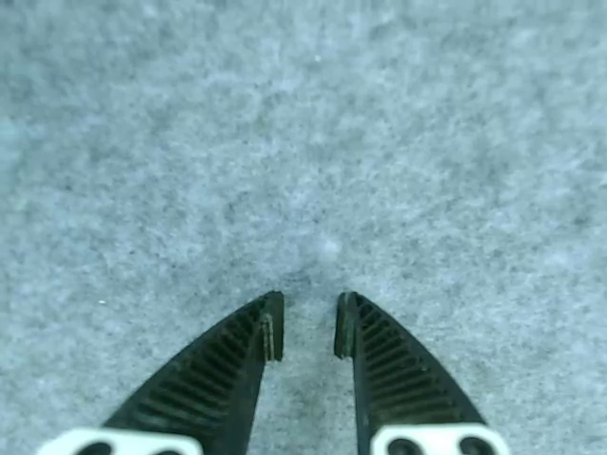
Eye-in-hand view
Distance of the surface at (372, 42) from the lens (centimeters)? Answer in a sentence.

The estimated depth of the surface at (372, 42) from the camera is 9.4 cm.

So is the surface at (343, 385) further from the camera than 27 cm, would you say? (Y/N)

N

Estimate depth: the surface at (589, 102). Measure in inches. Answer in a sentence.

The surface at (589, 102) lies at roughly 3.9 in from the camera.

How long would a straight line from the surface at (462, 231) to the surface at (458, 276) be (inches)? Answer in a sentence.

In the real scene, the surface at (462, 231) and the surface at (458, 276) are separated by 0.5 in, point to point.

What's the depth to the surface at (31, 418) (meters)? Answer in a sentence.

Looking through the camera, the surface at (31, 418) is about 0.143 m away.

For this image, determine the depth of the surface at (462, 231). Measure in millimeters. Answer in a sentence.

In camera coordinates, the surface at (462, 231) has a depth of 113 mm.

